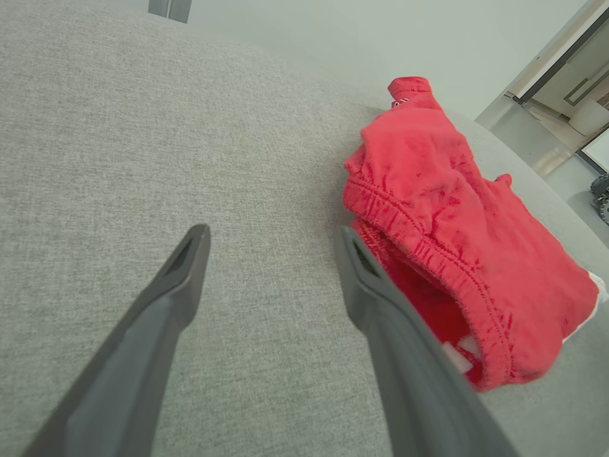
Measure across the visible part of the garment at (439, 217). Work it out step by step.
Physical span: about 17.3 cm
Edges: (367, 127), (554, 359)
Span in the image = sqrt((554 - 367)^2 + (359 - 127)^2) = 298 px
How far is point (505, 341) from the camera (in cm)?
14.6
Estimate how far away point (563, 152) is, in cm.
308.0
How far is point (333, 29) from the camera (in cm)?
68.4
